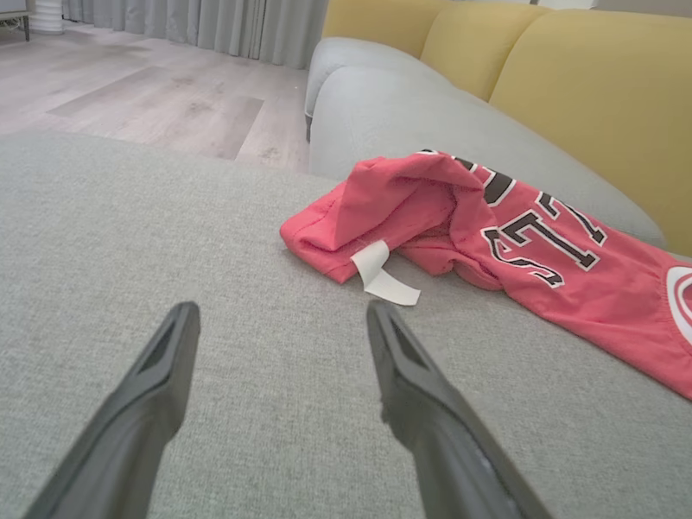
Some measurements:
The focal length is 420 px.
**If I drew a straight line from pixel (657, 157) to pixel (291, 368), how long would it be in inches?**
37.3

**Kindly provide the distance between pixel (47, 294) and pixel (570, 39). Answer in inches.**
57.2

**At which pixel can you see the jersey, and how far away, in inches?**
(549, 262), 12.7 inches

